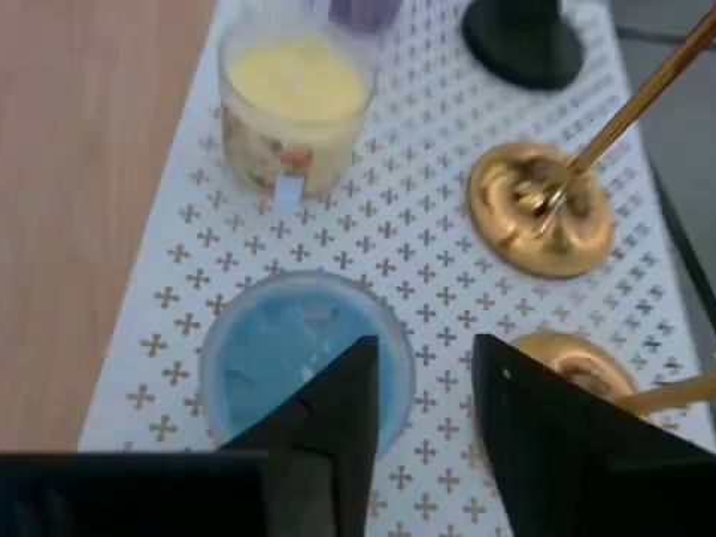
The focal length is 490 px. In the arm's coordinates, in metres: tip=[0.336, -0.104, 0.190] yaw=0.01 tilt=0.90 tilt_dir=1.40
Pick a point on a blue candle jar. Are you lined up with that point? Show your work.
Blue candle jar: at (297, 358)
Going straight down, the gripper lands at: (409, 370)
Gap right in the image: about -0.028 m
Gap up in the image: about 0.001 m
Image right, in the arm's axes = (cos(yaw), sin(yaw)) = (cos(0.01), sin(0.01)) = (1.000, 0.010)
Image up, in the arm's axes = (-sin(yaw), cos(yaw)) = (-0.010, 1.000)
Move = gap right * image right + gap up * image up = -0.028 * (1.000, 0.010) + 0.001 * (-0.010, 1.000) = (-0.028, 0.001) m
Target = tip + move = (0.336, -0.104) + (-0.028, 0.001) = (0.308, -0.103) m
Distance to move = sqrt((-0.028)^2 + 0.001^2) = 0.028 m
Lined up (within 0.02 m)? 0.028 >= 0.02, so no
